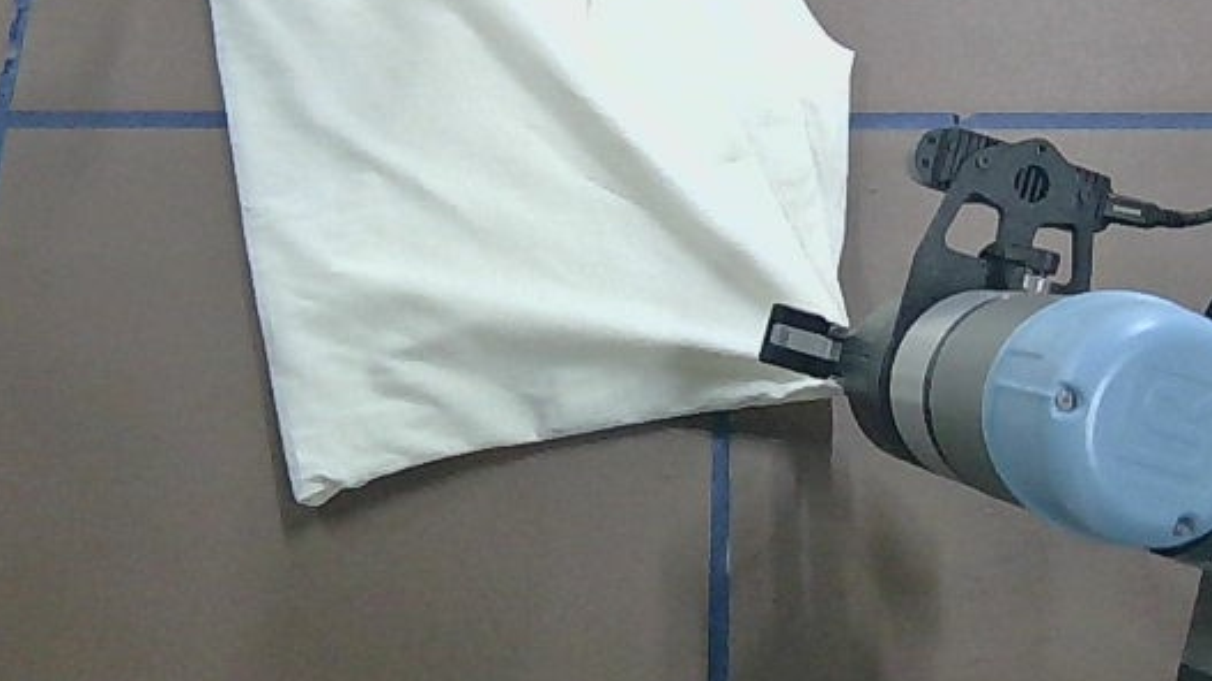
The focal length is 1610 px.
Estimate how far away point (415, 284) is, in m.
0.83
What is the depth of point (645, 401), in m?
0.82
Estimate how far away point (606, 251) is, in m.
0.85
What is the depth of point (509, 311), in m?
0.82
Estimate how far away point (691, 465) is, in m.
0.83
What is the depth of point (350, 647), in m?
0.79
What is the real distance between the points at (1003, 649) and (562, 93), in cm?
37.5
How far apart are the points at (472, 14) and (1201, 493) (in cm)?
55.5
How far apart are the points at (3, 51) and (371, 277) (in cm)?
26.9
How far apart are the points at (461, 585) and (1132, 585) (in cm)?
33.8
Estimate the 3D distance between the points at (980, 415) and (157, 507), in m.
0.48
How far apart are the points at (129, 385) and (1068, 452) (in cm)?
55.3
